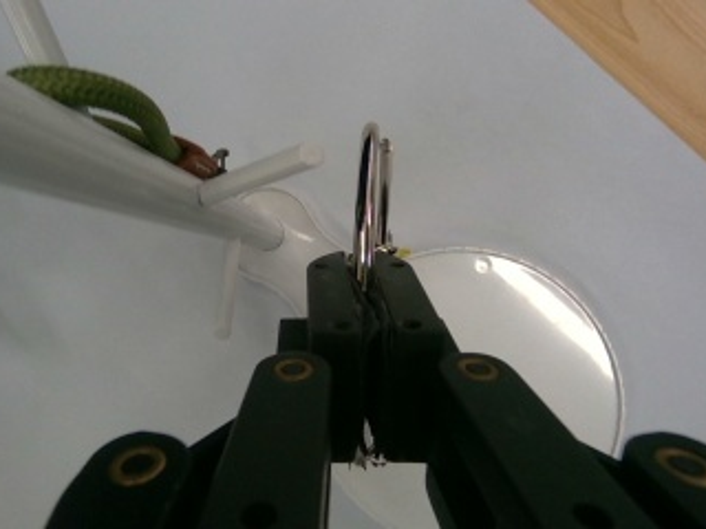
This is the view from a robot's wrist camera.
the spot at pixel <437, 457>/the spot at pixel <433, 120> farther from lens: spot at pixel <433, 120>
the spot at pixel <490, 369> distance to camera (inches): 2.9
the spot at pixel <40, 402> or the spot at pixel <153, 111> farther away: spot at pixel <40, 402>
